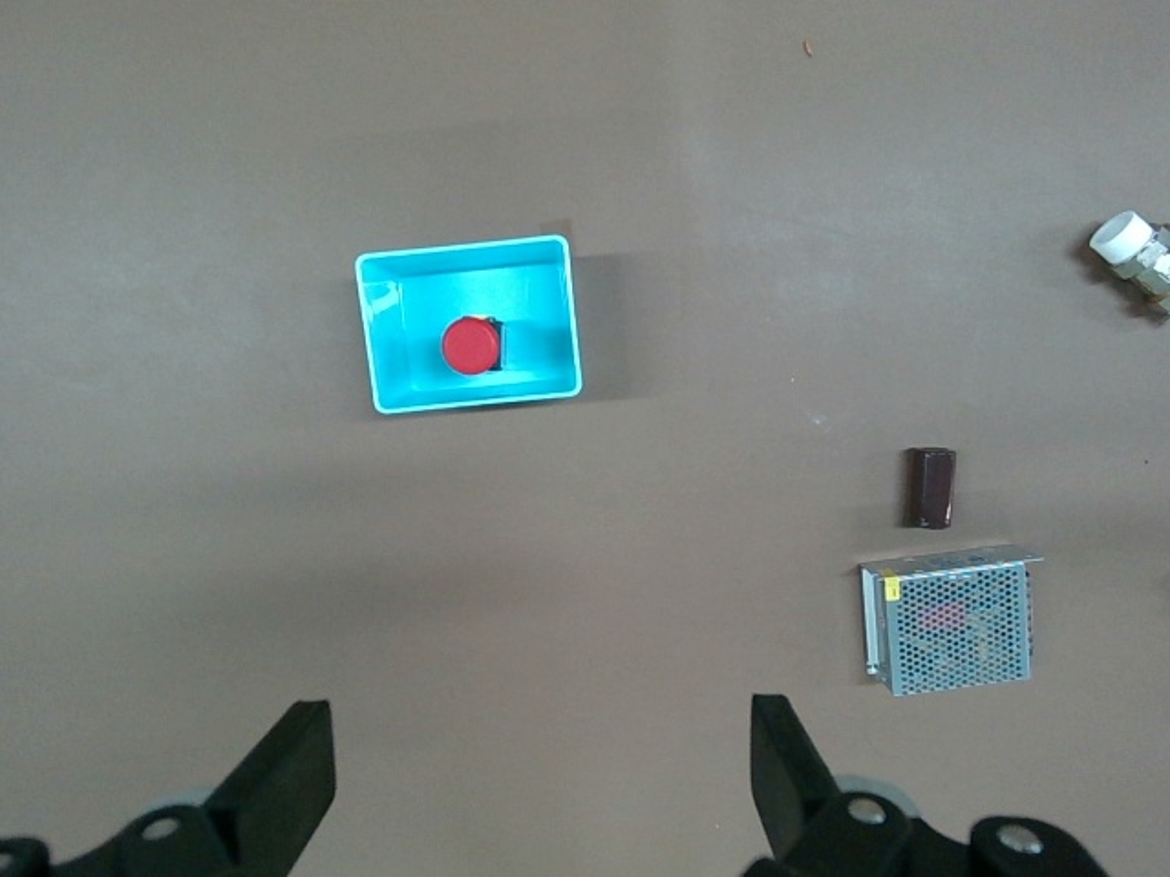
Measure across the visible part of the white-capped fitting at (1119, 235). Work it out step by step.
True size ≈ 3.2 cm
Endpoints: (1106, 222), (1137, 253)
Apparent size = √((1137 − 1106)² + (253 − 222)²) = 44 px
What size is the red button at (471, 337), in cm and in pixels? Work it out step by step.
True size ≈ 3.7 cm
Endpoints: (471, 316), (471, 373)
Apparent size = 373 − 316 = 57 px
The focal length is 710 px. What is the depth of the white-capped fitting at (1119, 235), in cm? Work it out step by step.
Depth = focal length × true size ÷ apparent size = 710 × 3.2 ÷ 44 = 51.6 cm
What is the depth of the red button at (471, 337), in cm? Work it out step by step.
Depth = focal length × true size ÷ apparent size = 710 × 3.7 ÷ 57 = 46.1 cm
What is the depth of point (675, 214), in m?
0.533
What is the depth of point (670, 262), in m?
0.538
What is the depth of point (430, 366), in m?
0.548
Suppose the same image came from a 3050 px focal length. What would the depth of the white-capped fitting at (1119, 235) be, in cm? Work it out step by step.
Depth = focal length × true size ÷ apparent size = 3050 × 3.2 ÷ 44 = 221.8 cm
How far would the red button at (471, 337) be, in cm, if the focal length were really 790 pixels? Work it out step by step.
Depth = focal length × true size ÷ apparent size = 790 × 3.7 ÷ 57 = 51.3 cm
